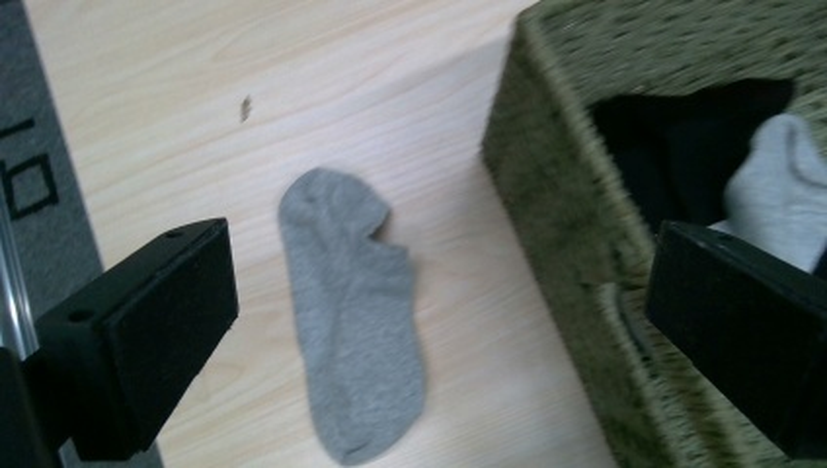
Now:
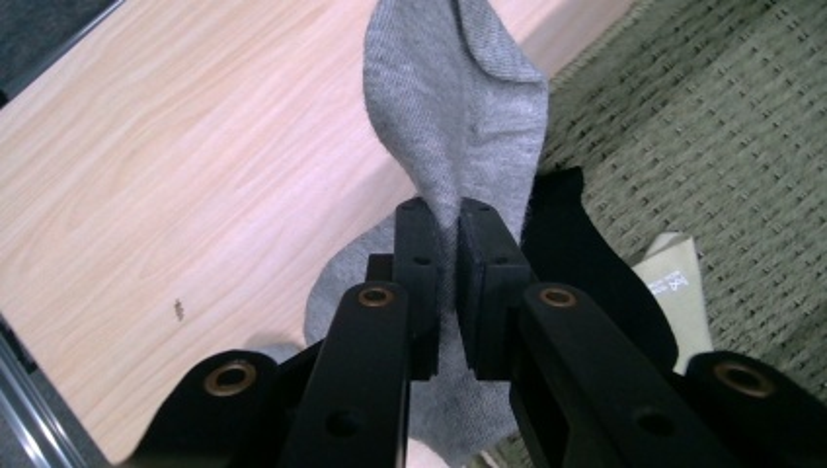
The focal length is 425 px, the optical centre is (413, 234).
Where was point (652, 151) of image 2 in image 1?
out of view
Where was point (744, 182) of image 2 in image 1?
out of view
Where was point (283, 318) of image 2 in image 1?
[369, 155]
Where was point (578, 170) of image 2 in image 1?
[794, 80]
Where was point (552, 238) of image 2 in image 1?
[740, 148]
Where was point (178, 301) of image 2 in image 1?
[249, 98]
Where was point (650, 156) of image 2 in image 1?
out of view
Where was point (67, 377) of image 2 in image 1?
[88, 143]
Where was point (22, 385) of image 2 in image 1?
[0, 232]
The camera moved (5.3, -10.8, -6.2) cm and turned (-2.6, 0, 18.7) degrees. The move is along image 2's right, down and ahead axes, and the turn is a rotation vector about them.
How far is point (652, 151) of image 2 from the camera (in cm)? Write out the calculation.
In image 1: out of view, so can't triangulate
Estimated depth ≈ 29.3 cm
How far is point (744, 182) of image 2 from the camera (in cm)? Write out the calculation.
In image 1: out of view, so can't triangulate
Estimated depth ≈ 28.9 cm
